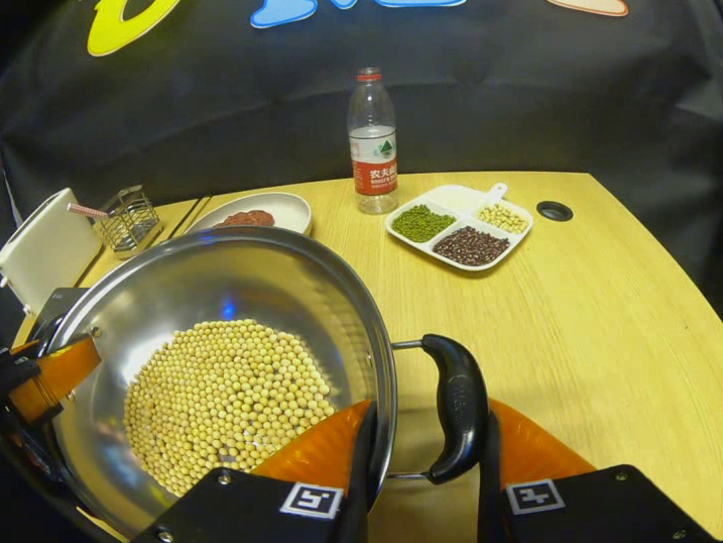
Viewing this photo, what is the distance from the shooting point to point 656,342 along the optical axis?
8.36 inches

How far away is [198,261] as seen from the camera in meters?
0.245

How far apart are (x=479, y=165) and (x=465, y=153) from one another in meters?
0.035

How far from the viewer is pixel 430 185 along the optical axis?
0.503 metres

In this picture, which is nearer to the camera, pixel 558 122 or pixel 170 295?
pixel 170 295

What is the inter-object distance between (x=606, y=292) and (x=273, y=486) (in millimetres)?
360

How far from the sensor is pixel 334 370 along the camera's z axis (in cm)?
19.7

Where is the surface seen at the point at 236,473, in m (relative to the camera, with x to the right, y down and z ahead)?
(-0.039, 0.063, 0.070)

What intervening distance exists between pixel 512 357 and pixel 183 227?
549mm

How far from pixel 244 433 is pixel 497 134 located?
565 mm

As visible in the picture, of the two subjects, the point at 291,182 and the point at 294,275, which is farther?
the point at 291,182

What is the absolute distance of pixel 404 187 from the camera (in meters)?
0.507

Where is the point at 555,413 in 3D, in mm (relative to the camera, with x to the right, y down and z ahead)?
(148, 130, 200)

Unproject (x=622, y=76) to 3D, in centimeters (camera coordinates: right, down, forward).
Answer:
(42.0, -38.7, 31.3)

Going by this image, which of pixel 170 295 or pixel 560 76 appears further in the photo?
pixel 560 76

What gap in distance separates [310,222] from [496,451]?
37.3 cm

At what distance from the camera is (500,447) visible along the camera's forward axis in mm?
84

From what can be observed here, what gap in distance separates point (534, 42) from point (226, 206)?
0.576m

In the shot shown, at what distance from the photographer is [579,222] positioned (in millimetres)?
376

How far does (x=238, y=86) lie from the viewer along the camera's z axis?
0.444 m

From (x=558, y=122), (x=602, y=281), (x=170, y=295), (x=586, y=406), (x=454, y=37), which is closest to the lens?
(x=586, y=406)

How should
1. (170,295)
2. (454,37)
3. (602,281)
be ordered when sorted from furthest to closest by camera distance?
1. (454,37)
2. (602,281)
3. (170,295)

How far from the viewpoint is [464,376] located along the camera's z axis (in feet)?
0.394
